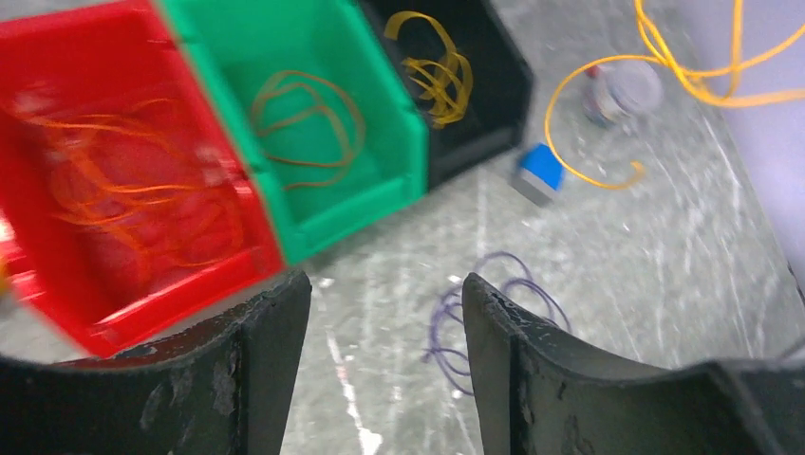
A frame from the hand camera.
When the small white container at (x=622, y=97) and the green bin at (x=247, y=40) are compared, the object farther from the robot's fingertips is the small white container.
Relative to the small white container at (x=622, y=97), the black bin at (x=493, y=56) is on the left in the image.
